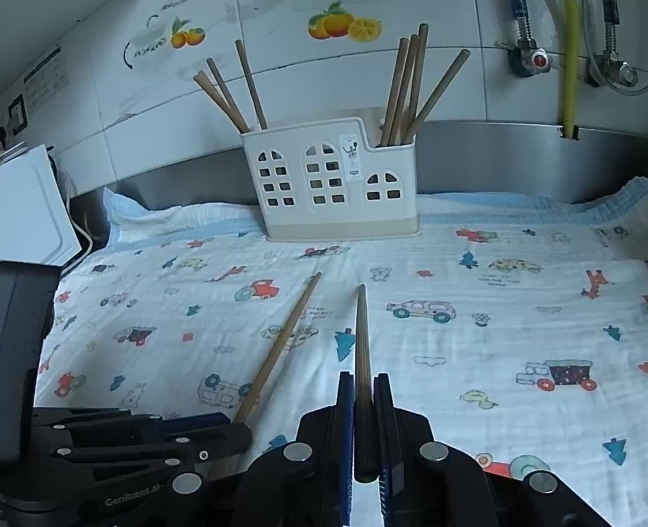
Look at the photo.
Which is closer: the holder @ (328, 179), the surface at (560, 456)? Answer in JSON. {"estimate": "surface at (560, 456)"}
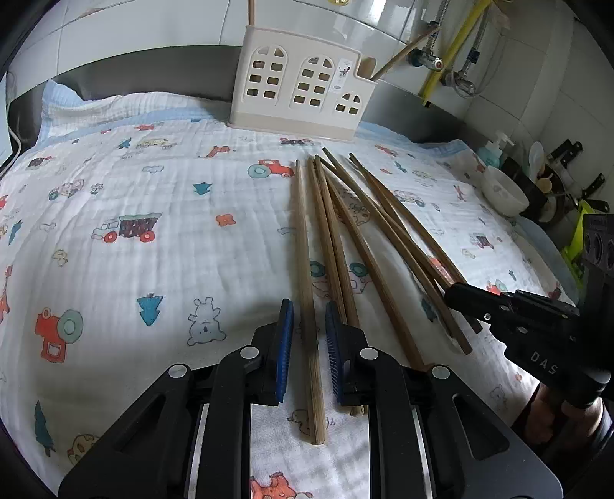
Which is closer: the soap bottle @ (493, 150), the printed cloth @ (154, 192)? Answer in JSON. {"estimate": "printed cloth"}
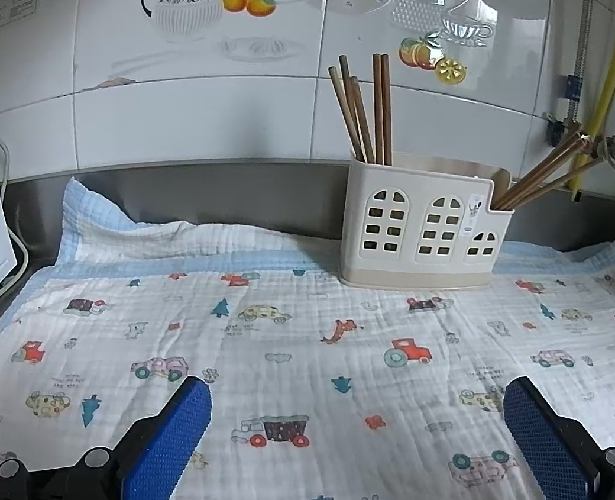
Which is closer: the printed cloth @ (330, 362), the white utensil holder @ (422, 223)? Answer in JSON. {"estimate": "printed cloth"}
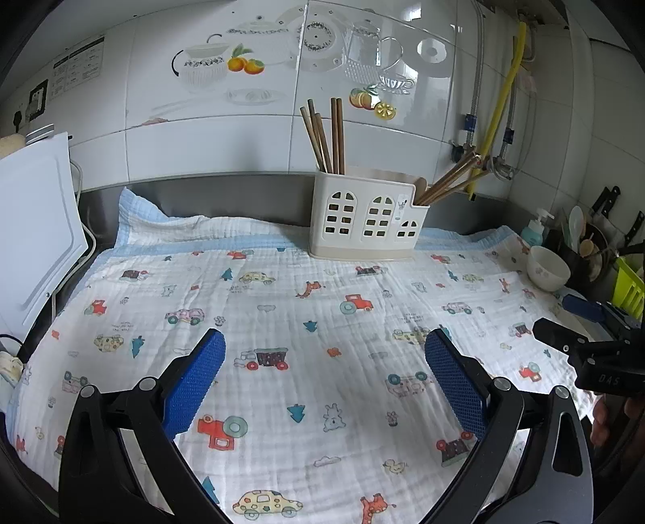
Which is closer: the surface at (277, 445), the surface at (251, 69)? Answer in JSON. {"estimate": "surface at (277, 445)"}
